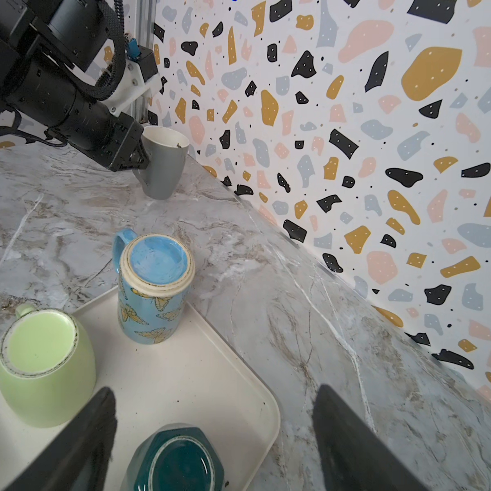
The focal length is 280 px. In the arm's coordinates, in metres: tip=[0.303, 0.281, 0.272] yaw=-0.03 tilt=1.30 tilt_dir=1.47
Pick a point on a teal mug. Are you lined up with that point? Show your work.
Teal mug: at (177, 463)
Going straight down, the gripper lands at: (161, 481)
Offset right in the picture ≈ 0.010 m
Offset up in the picture ≈ 0.009 m
Picture right, in the arm's axes = (cos(yaw), sin(yaw)) = (cos(-0.03), sin(-0.03)) = (1.000, -0.030)
Picture up, in the arm's axes = (-sin(yaw), cos(yaw)) = (0.030, 1.000)
Move = offset right × picture right + offset up × picture up = 0.010 × (1.000, -0.030) + 0.009 × (0.030, 1.000) = (0.010, 0.009) m
Target = tip + move = (0.303, 0.281) + (0.010, 0.009) = (0.313, 0.290) m
Length of the move = √(0.010² + 0.009²) = 0.013 m
Lined up (within 0.02 m)? 0.013 < 0.02, so yes
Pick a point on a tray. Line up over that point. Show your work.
Tray: at (169, 383)
Going straight down, the gripper lands at: (161, 481)
Offset right in the picture ≈ 0.009 m
Offset up in the picture ≈ 0.103 m
Picture right, in the arm's axes = (cos(yaw), sin(yaw)) = (cos(-0.03), sin(-0.03)) = (1.000, -0.030)
Picture up, in the arm's axes = (-sin(yaw), cos(yaw)) = (0.030, 1.000)
Move = offset right × picture right + offset up × picture up = 0.009 × (1.000, -0.030) + 0.103 × (0.030, 1.000) = (0.012, 0.103) m
Target = tip + move = (0.303, 0.281) + (0.012, 0.103) = (0.315, 0.384) m
Length of the move = √(0.012² + 0.103²) = 0.104 m
Lined up already (within 0.02 m)? 0.104 ≥ 0.02, so no
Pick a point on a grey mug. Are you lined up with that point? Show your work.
Grey mug: at (165, 166)
Going straight down, the gripper lands at: (161, 481)
Offset right in the picture ≈ -0.044 m
Offset up in the picture ≈ 0.374 m
Picture right, in the arm's axes = (cos(yaw), sin(yaw)) = (cos(-0.03), sin(-0.03)) = (1.000, -0.030)
Picture up, in the arm's axes = (-sin(yaw), cos(yaw)) = (0.030, 1.000)
Move = offset right × picture right + offset up × picture up = -0.044 × (1.000, -0.030) + 0.374 × (0.030, 1.000) = (-0.033, 0.375) m
Target = tip + move = (0.303, 0.281) + (-0.033, 0.375) = (0.270, 0.656) m
Length of the move = √((-0.033)² + 0.375²) = 0.376 m
Lined up (within 0.02 m)? 0.376 ≥ 0.02, so no
